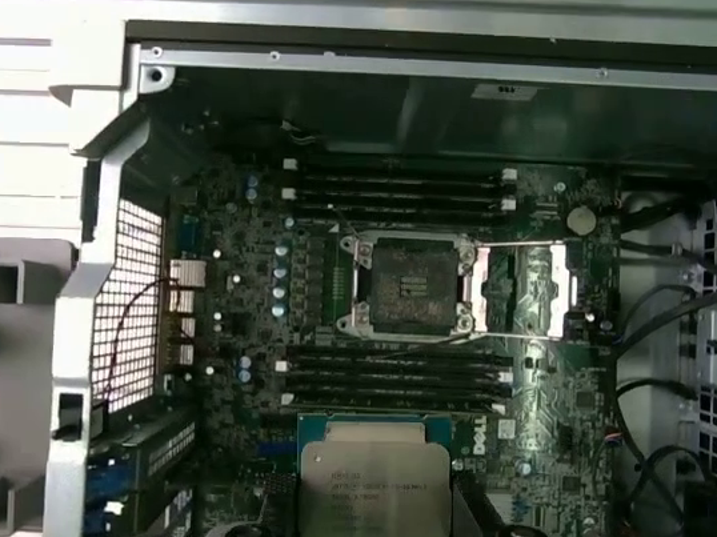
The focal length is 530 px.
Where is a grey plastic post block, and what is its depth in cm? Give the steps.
Pixel: (20, 281)
Edges: (19, 303), (20, 260)
Span in pixels = √((20 - 19)² + (303 - 260)²) = 43 px
Actual span ≈ 2.8 cm
Depth = focal length · actual span / span in pixels = 530 · 2.8 / 43 = 34.5 cm
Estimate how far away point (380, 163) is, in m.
0.367
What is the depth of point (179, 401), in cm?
34.6
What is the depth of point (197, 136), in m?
0.304
